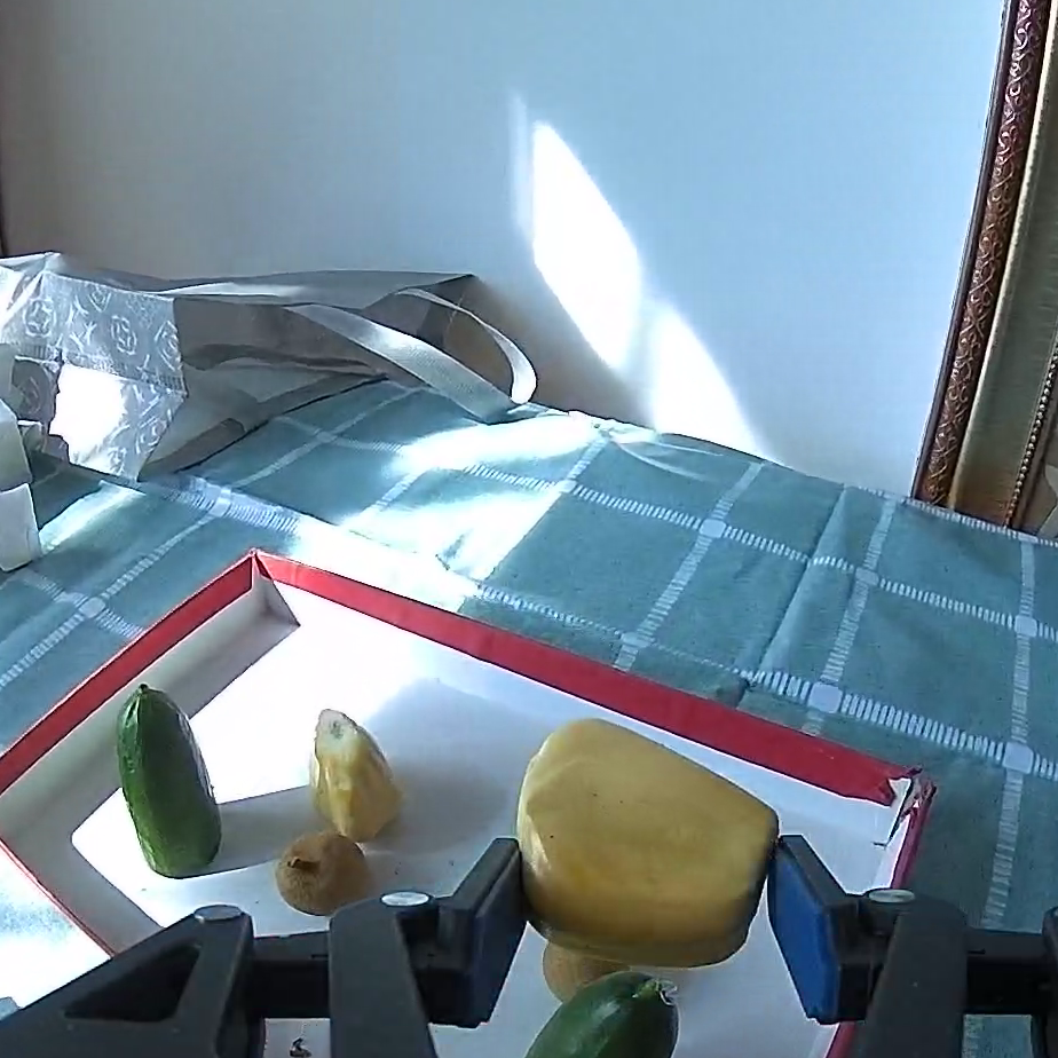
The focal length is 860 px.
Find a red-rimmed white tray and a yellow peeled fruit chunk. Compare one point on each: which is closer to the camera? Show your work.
Red-rimmed white tray: pixel (283, 641), depth ~ 37.6 cm
Yellow peeled fruit chunk: pixel (645, 853), depth ~ 12.9 cm
Comparison: 12.9 < 37.6
Closer to the camera: yellow peeled fruit chunk
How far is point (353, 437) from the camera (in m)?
0.530
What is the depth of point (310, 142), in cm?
67.5
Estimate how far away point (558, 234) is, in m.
0.655
